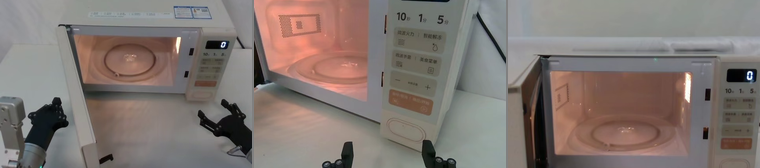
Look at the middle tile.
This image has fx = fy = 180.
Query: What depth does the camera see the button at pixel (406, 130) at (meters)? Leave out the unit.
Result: 0.248
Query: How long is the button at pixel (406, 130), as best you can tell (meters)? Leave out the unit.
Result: 0.056
